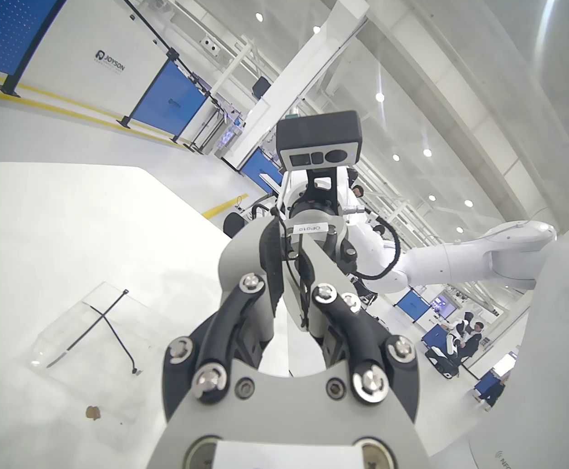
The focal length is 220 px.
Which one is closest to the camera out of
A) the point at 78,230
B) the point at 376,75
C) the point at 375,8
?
the point at 78,230

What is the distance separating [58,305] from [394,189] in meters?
5.96

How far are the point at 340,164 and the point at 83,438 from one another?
12.36 inches

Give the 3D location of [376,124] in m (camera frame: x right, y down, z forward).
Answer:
(2.041, -2.449, 4.748)

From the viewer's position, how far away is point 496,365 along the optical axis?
4.14 metres

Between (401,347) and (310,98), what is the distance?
20.623ft

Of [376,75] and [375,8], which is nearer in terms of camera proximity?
[375,8]

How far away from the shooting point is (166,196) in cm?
63.3

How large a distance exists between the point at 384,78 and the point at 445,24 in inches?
54.59

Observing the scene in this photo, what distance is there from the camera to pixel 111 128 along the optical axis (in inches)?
91.39

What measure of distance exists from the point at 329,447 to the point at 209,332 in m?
0.05

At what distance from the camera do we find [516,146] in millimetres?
3433

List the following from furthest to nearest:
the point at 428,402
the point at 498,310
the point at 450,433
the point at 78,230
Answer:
the point at 498,310
the point at 428,402
the point at 450,433
the point at 78,230

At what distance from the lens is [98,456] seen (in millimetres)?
158

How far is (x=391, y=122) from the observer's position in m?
4.46

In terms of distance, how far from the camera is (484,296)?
15.706 feet

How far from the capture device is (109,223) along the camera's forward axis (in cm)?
38.7

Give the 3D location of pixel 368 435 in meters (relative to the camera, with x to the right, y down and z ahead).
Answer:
(0.020, 0.048, 0.049)

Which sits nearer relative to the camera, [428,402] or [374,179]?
[428,402]

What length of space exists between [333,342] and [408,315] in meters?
6.32

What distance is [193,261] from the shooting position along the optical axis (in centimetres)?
48.0

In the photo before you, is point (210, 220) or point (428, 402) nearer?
point (210, 220)

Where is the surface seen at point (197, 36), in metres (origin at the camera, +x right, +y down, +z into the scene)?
(-1.806, -4.080, 4.287)
